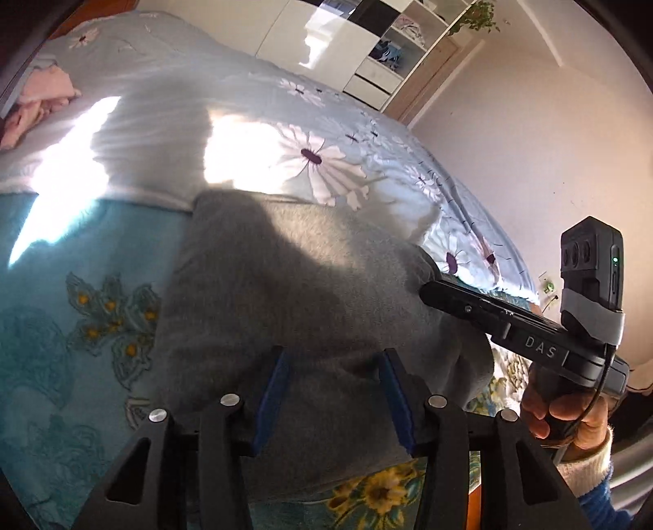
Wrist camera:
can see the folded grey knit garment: Yes.
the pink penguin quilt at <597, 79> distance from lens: No pink penguin quilt in this image.
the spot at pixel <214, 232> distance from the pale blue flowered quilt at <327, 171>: 234 mm.
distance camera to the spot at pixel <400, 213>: 357 mm.
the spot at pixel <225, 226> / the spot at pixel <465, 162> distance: 2722 mm.
